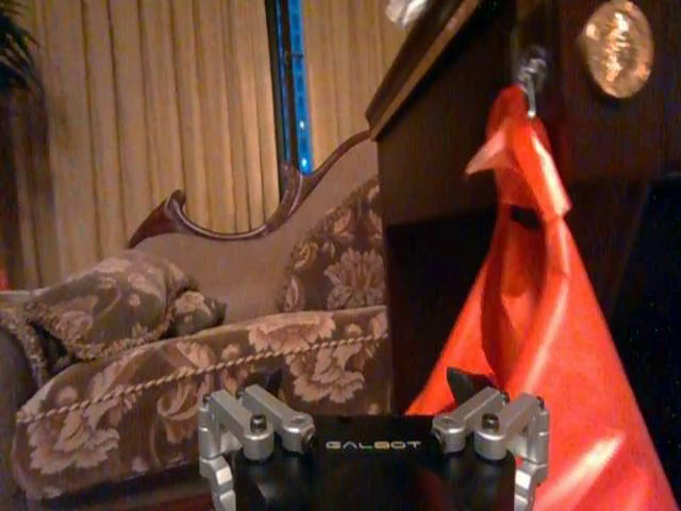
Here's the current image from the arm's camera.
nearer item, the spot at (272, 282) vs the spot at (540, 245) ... the spot at (540, 245)
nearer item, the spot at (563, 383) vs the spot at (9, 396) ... the spot at (563, 383)
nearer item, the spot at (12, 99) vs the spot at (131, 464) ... the spot at (131, 464)
